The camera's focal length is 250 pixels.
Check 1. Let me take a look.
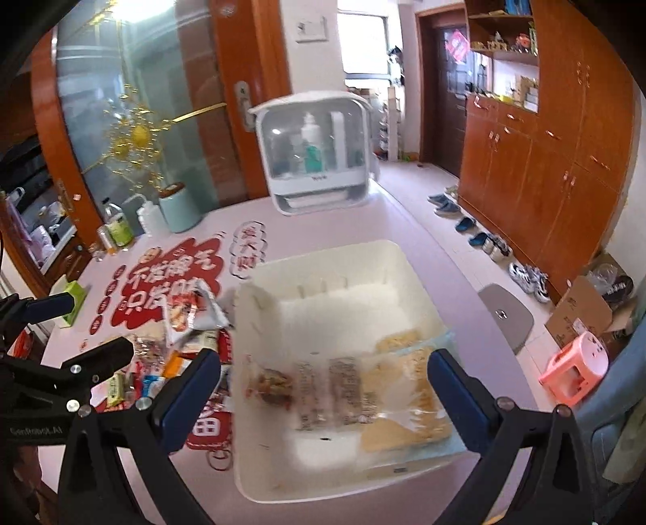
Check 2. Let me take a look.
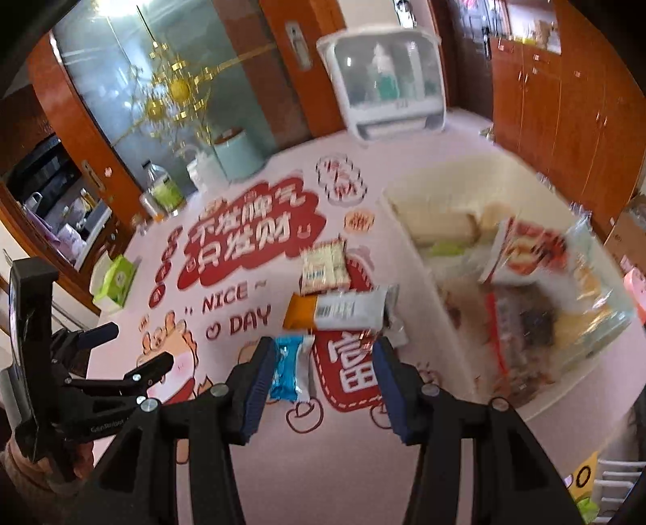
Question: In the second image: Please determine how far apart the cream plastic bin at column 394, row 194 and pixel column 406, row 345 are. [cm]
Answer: around 19.3 centimeters

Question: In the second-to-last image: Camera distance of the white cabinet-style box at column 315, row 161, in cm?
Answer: around 53.1 centimeters

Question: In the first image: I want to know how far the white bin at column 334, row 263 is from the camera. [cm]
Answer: around 36.7 centimeters

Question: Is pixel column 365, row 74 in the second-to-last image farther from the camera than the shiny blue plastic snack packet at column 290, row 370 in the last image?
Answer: yes

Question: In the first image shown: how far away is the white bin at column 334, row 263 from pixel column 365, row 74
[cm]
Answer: around 319.4 centimeters

